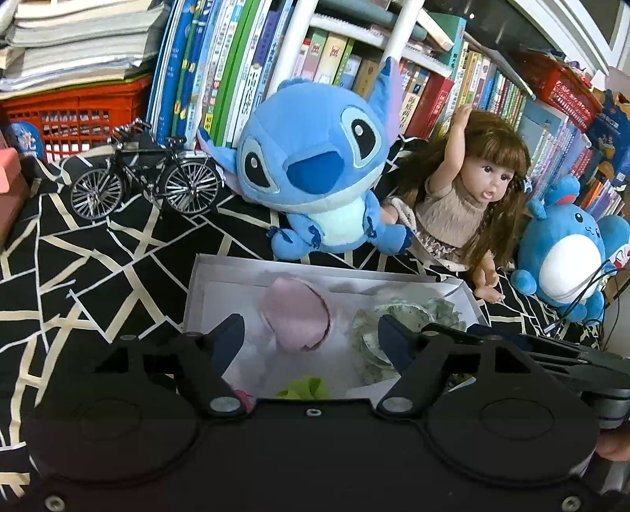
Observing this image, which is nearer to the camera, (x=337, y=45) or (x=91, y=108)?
(x=91, y=108)

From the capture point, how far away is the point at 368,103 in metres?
0.276

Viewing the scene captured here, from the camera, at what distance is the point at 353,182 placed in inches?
9.99

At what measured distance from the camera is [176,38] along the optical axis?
0.217m

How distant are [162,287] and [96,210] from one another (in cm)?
12.8

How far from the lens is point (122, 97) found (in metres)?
0.219

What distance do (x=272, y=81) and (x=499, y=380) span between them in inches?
12.45

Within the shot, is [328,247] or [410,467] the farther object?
[328,247]

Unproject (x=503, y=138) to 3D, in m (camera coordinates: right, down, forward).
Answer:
(0.219, -0.126, 0.269)

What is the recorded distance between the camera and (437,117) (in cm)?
34.0

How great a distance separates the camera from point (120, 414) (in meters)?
0.047

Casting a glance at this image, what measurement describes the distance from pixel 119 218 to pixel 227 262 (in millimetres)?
149

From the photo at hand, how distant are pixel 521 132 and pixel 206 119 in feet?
1.779

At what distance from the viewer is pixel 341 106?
0.739 ft

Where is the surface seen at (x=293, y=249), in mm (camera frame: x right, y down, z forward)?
(-20, 0, 297)

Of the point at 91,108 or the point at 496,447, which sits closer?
the point at 496,447

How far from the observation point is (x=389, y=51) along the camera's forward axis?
26.4 cm
